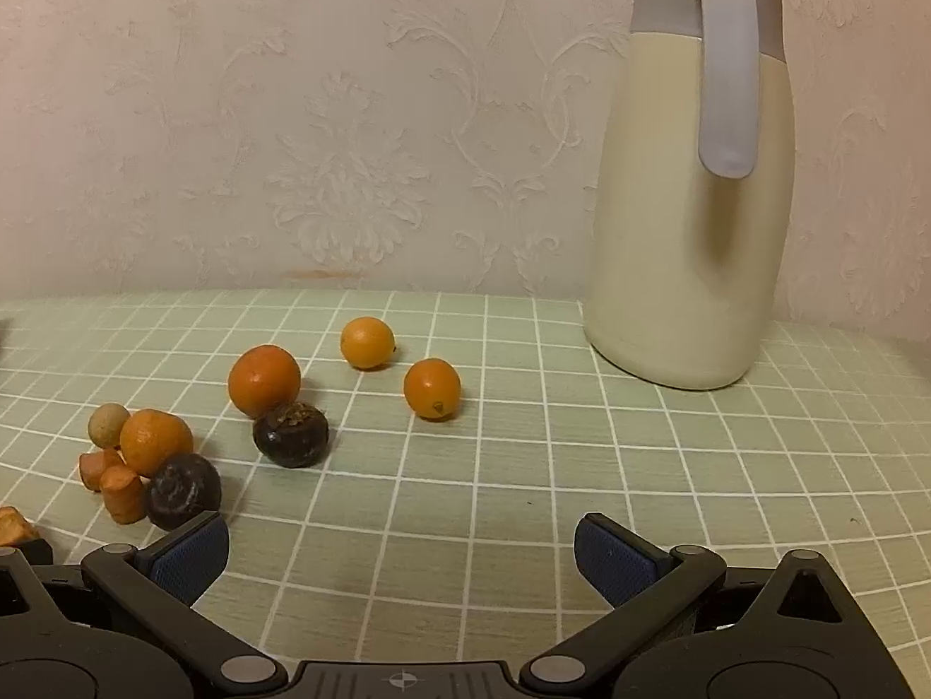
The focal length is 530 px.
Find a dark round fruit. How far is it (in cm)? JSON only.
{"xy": [292, 432], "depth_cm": 26.0}
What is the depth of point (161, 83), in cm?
37.1
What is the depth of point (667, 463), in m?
0.256
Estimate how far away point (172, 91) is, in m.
0.375
